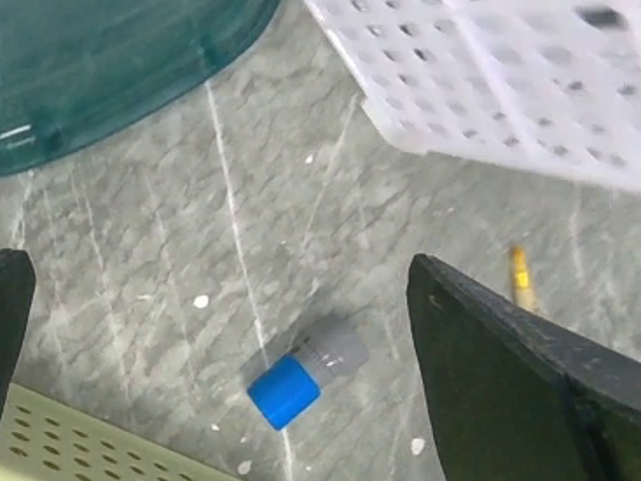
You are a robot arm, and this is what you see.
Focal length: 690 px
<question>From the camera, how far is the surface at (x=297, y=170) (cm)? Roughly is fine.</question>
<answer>38 cm</answer>
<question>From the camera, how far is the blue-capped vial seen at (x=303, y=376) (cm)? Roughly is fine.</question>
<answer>36 cm</answer>
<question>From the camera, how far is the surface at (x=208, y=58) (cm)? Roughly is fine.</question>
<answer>35 cm</answer>
